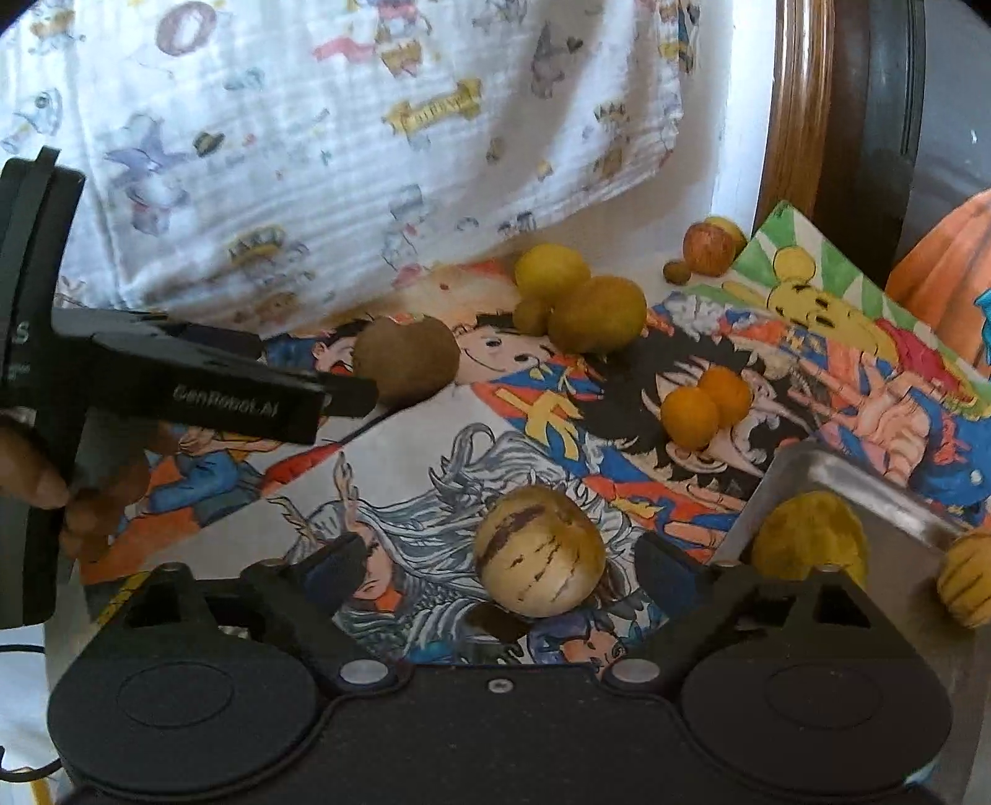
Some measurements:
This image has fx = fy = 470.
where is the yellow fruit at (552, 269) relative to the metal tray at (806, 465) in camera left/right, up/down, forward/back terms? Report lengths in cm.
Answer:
Left 14 cm; up 15 cm; forward 13 cm
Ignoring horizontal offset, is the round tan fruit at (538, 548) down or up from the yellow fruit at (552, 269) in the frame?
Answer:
Down
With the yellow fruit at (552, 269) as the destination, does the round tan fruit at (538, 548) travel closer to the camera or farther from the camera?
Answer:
Farther
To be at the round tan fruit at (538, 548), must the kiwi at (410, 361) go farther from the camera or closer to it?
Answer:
Closer
